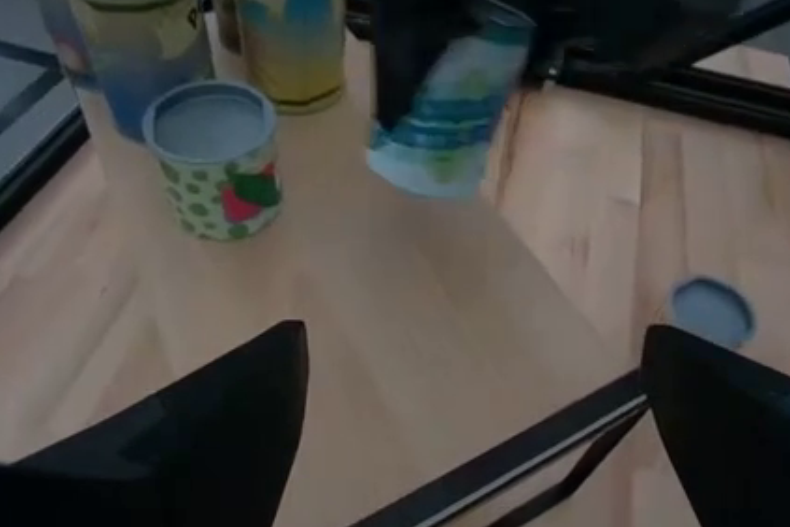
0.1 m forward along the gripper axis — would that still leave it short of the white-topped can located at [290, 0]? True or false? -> True.
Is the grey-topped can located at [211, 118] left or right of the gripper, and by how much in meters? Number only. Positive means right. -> -0.12
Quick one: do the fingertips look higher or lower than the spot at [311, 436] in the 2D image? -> Higher.
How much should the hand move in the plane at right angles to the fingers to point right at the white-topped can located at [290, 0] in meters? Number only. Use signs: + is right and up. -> -0.09, 0.07
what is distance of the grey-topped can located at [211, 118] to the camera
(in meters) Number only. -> 0.31
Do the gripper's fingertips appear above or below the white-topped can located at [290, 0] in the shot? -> Below.
